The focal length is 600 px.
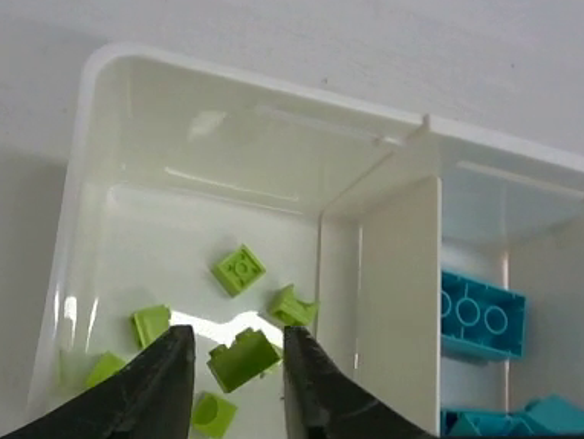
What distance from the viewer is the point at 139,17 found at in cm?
28.8

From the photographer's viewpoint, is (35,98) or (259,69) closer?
(35,98)

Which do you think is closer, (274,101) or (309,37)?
(274,101)

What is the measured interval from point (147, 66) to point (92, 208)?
0.081 meters

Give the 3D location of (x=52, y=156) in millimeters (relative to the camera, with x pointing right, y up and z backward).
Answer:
(-102, 27, -255)

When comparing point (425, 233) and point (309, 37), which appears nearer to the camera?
point (425, 233)

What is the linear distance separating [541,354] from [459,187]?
0.312ft

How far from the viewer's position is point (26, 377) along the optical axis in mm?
226

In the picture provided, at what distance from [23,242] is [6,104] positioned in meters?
0.060

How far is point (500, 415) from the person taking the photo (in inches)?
9.17

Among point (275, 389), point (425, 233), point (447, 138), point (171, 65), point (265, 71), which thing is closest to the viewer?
point (171, 65)

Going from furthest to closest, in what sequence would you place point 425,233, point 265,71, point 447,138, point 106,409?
1. point 265,71
2. point 425,233
3. point 447,138
4. point 106,409

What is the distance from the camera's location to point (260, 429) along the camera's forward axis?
25.2 cm

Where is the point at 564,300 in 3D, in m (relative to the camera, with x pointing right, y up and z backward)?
(0.125, -0.037, -0.276)

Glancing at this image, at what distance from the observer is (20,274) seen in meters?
0.237

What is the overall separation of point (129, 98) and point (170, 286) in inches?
3.48

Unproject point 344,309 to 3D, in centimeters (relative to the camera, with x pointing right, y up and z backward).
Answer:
(2.5, -4.3, -27.9)

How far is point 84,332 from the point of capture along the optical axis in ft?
0.774

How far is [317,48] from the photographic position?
32.0cm

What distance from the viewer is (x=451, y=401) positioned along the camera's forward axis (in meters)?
0.286

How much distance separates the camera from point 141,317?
23.3 cm

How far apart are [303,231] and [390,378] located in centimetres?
8.1

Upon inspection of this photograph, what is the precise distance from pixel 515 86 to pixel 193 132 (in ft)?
0.748
